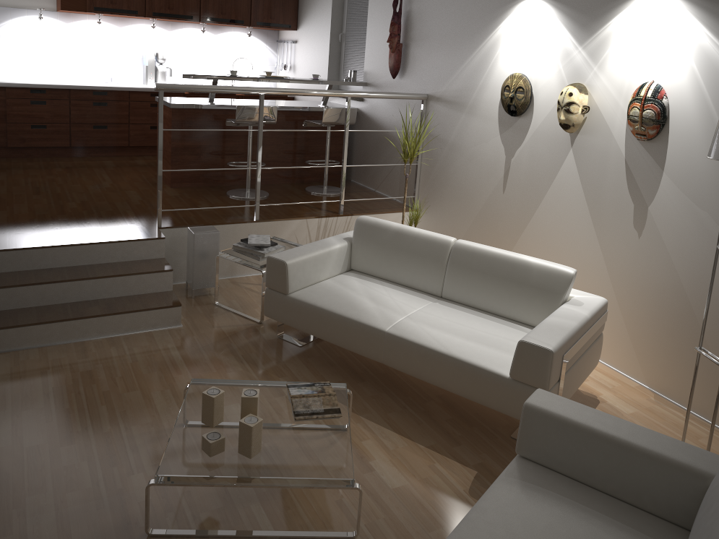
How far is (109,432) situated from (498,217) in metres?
3.03

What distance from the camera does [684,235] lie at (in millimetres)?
3495

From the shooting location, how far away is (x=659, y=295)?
12.1 ft

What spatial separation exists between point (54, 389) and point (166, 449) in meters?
1.16

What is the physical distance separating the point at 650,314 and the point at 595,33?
1.74m

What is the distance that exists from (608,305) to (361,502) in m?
2.24

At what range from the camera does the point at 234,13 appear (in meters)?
7.19

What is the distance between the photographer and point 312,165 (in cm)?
649

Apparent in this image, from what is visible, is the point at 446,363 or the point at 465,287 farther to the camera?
the point at 465,287

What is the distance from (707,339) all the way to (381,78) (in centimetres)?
377

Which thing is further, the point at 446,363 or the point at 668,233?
the point at 668,233

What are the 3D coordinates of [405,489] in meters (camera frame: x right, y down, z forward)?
(0.20, 0.92, 2.87)

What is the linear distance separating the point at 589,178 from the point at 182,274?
300cm

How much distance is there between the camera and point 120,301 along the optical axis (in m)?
4.10

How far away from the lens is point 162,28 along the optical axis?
745 cm

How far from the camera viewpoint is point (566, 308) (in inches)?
133

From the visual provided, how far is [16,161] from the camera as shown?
21.3ft

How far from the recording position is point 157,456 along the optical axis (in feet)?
9.67

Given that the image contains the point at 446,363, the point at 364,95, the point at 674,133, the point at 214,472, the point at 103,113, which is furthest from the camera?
the point at 103,113

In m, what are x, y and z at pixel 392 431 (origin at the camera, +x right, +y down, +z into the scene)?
(0.16, 0.78, 3.26)

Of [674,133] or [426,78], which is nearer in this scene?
[674,133]

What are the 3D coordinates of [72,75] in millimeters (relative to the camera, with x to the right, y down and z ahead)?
(-3374, -2261, 7172)

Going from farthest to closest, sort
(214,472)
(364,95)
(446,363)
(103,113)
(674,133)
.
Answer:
(103,113) > (364,95) > (674,133) > (446,363) > (214,472)
